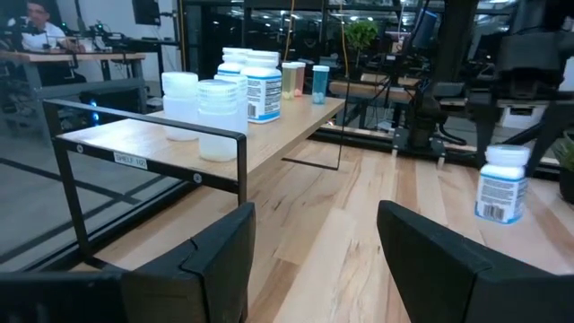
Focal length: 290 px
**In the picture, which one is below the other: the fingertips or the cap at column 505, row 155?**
the fingertips

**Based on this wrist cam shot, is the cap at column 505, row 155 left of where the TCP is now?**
no

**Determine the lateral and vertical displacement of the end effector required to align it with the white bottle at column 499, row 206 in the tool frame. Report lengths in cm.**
21.5 cm right, then 9.3 cm down

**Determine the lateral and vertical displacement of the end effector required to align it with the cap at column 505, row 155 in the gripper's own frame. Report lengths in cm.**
21.7 cm right, then 3.9 cm down

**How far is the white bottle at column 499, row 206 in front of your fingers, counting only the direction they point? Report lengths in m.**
~0.181 m

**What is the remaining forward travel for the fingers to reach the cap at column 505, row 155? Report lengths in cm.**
~19.4 cm

